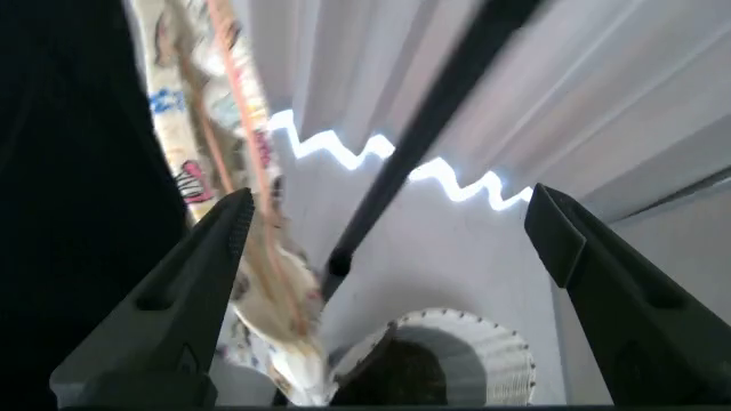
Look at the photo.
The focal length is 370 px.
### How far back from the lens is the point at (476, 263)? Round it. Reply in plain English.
1.3 metres from the camera.

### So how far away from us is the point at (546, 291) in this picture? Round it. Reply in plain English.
The depth is 1.3 metres.

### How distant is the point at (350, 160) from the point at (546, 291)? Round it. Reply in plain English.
Close to 0.9 metres.

